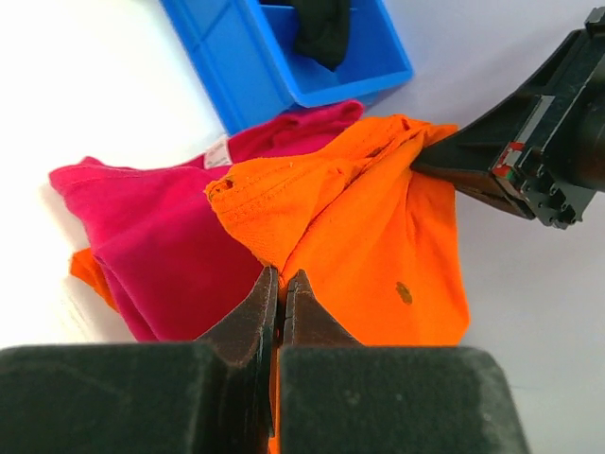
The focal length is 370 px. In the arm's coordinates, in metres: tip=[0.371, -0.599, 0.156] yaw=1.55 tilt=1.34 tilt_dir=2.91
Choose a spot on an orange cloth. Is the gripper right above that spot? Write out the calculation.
Orange cloth: pixel (85, 267)
Spot straight below the gripper: (193, 307)
Error right in the image ≈ -0.051 m
Error up in the image ≈ 0.020 m
Image right, in the arm's axes = (cos(yaw), sin(yaw)) = (cos(1.55), sin(1.55)) = (0.021, 1.000)
Image up, in the arm's axes = (-sin(yaw), cos(yaw)) = (-1.000, 0.021)
Move = error right · image right + error up · image up = -0.051 · (0.021, 1.000) + 0.020 · (-1.000, 0.021) = (-0.021, -0.051) m
Target = tip + move = (0.371, -0.599) + (-0.021, -0.051) = (0.350, -0.650) m
Distance to move = √((-0.021)² + (-0.051)²) = 0.055 m
Lined up (within 0.02 m)? 0.055 ≥ 0.02, so no
